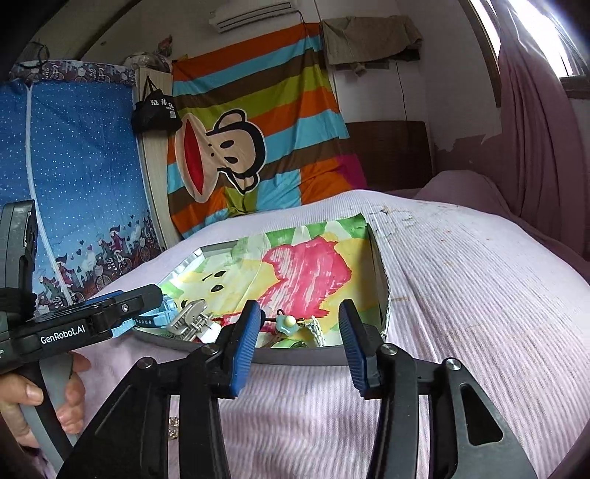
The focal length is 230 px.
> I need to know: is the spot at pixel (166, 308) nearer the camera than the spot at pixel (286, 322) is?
nope
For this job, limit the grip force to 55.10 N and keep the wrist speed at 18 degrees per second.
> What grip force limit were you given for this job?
55.10 N
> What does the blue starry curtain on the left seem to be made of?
It seems to be made of fabric.
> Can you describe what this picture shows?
A hand-held gripper with blue-tipped fingers reaches toward a colorful tray of small items on a bed with a pale ribbed cover, with a striped monkey-face cloth and curtains behind it.
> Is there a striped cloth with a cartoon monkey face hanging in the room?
Yes, there is.
